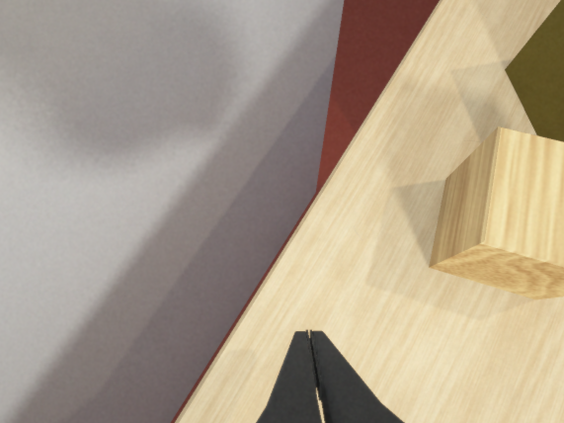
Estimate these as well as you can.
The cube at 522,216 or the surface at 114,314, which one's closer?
the cube at 522,216
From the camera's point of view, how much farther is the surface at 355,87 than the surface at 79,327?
approx. 98.3 centimeters
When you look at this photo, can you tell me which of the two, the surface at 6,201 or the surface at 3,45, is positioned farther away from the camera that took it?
the surface at 6,201
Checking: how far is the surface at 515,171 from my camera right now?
approx. 13.0 centimeters
